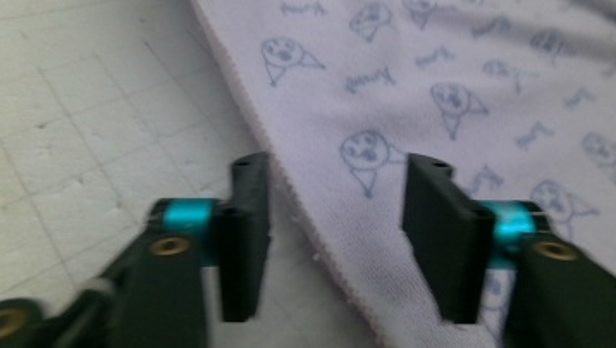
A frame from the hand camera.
### From where this photo was taken, how far away is the cloth at (472, 71)? Round it.
It's roughly 19 cm from the lens.

### Which is the closer of the two, the surface at (575, 150) or the surface at (336, 250)?
It looks like the surface at (336, 250) is nearer.

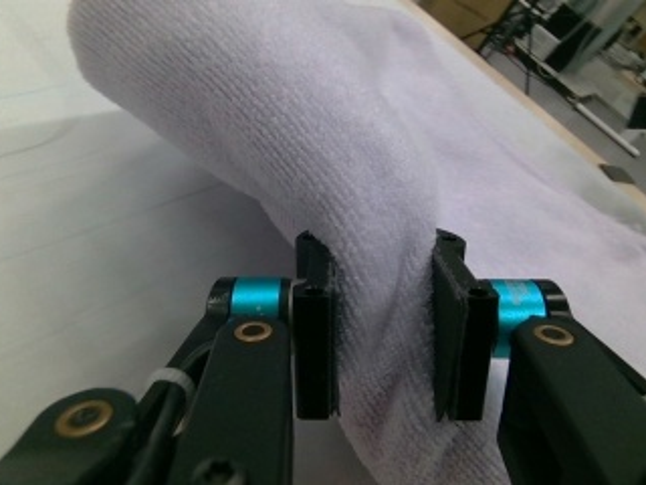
### From where this photo was taken, how far away is the white terry cloth at (390, 172)? Round it.
It's roughly 10 cm from the lens.

### Which is the closer of the two, the surface at (352, 411) or the surface at (49, 265)?
It looks like the surface at (352, 411) is nearer.

